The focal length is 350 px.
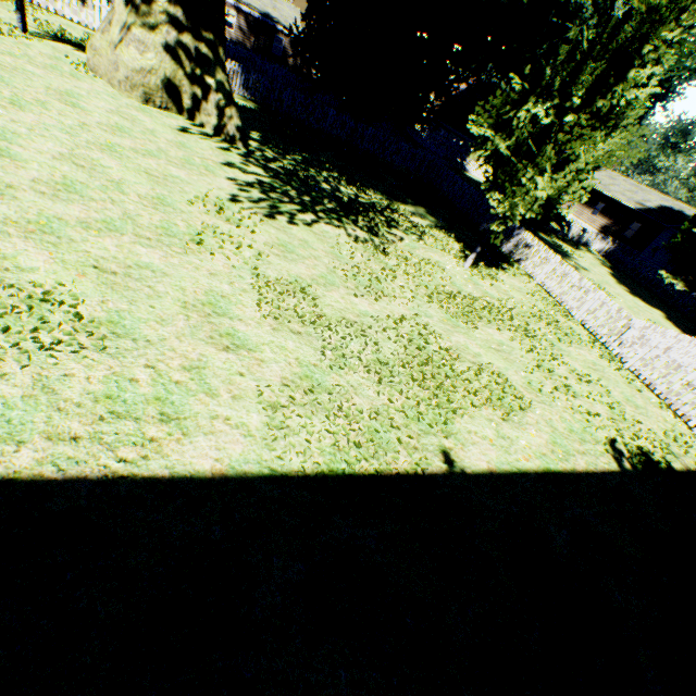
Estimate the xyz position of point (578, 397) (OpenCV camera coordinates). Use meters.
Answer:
(5.57, 1.20, 8.42)

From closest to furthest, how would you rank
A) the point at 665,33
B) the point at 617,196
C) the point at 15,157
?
the point at 15,157 → the point at 665,33 → the point at 617,196

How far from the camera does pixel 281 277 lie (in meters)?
6.84

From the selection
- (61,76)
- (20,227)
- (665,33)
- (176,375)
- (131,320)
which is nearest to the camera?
(176,375)

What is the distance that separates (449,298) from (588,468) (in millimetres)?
5032

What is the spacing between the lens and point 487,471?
528cm

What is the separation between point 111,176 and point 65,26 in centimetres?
1390

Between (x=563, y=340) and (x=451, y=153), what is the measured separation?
34028 millimetres

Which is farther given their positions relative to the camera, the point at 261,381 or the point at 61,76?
the point at 61,76

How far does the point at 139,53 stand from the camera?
34.0 ft

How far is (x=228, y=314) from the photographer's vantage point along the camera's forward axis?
18.0 ft

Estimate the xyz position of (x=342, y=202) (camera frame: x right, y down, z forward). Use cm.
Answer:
(-22, -525, 1259)

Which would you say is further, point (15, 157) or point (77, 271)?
point (15, 157)

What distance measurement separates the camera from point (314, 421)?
15.2 ft

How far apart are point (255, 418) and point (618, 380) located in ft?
36.3

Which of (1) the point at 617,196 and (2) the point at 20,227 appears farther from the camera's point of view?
(1) the point at 617,196

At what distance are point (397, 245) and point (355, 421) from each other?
765 cm

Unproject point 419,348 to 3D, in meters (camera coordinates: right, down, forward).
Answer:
(1.43, 0.01, 6.99)

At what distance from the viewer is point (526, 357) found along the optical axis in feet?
29.3

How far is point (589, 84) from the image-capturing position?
27.7 ft

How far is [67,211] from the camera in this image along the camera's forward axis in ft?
18.8

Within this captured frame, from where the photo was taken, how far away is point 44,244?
4.97 metres

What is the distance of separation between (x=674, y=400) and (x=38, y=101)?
730 inches
